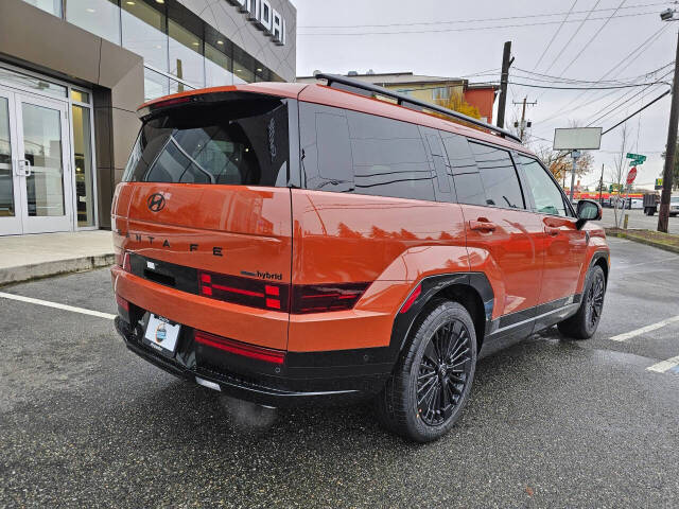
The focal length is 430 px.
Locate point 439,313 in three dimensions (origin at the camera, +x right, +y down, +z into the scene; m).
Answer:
(0.53, 0.31, 2.27)

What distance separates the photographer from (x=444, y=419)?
2420 mm

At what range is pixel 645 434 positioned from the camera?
2.53 meters

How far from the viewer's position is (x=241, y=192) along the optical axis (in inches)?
71.8

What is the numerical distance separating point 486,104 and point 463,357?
43.5 meters

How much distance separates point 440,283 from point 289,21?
17719 mm

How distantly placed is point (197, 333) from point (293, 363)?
501mm

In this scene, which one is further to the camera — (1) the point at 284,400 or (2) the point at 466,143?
(2) the point at 466,143

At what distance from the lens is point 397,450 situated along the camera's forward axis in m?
2.26

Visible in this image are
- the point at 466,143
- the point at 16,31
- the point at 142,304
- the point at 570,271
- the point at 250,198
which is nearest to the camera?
the point at 250,198

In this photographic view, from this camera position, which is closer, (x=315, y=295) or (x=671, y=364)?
(x=315, y=295)

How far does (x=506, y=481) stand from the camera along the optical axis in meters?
2.04

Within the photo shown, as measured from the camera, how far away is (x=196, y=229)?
194 cm

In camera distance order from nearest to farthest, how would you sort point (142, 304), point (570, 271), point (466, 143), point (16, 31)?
point (142, 304) → point (466, 143) → point (570, 271) → point (16, 31)

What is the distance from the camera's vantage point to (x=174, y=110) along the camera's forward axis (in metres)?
2.31

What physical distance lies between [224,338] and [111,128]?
9325 mm

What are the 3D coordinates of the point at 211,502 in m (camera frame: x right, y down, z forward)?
(-0.54, 1.05, 1.82)

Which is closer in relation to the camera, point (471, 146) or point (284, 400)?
point (284, 400)

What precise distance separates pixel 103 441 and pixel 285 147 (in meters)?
1.77

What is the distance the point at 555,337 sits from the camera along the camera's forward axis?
4426 millimetres

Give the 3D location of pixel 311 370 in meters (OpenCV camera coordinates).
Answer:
(-0.12, 0.50, 1.86)

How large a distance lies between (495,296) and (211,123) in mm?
1932

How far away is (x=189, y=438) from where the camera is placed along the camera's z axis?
227 centimetres
